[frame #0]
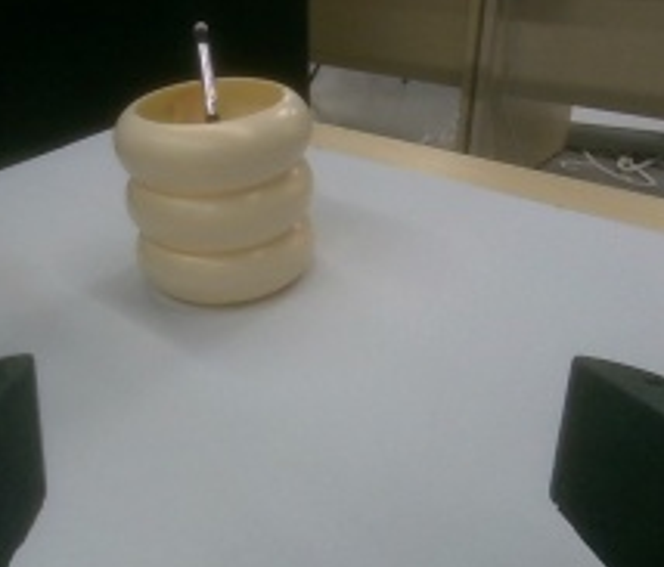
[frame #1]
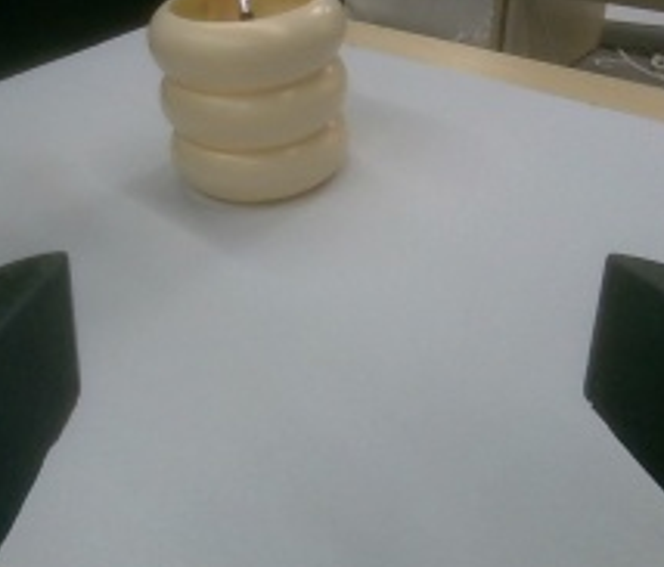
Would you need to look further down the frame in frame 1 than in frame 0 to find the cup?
No.
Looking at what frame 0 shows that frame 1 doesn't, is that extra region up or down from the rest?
Up.
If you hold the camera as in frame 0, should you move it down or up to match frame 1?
Down.
